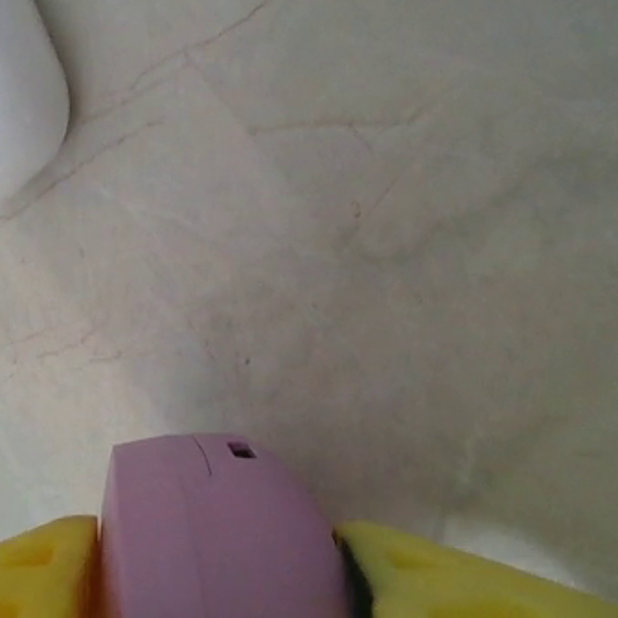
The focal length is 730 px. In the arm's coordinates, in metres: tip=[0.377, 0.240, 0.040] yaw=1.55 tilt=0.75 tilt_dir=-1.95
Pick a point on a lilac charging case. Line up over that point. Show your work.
Lilac charging case: at (228, 578)
Spot straight below the gripper: (339, 479)
Offset right in the image ≈ 0.012 m (as if seen from straight overhead; perspective puts the point's pixel left of the landing spot)
Offset up in the image ≈ 0.009 m (as if seen from straight overhead; perspective puts the point's pixel below the landing spot)
Image right, in the arm's axes = (cos(yaw), sin(yaw)) = (cos(1.55), sin(1.55)) = (0.021, 1.000)
Image up, in the arm's axes = (-sin(yaw), cos(yaw)) = (-1.000, 0.021)
Move = offset right × image right + offset up × image up = 0.012 × (0.021, 1.000) + 0.009 × (-1.000, 0.021) = (-0.009, 0.012) m
Target = tip + move = (0.377, 0.240) + (-0.009, 0.012) = (0.368, 0.252) m
Distance to move = √((-0.009)² + 0.012²) = 0.015 m
Already lined up (within 0.02 m)? 0.015 < 0.02, so yes
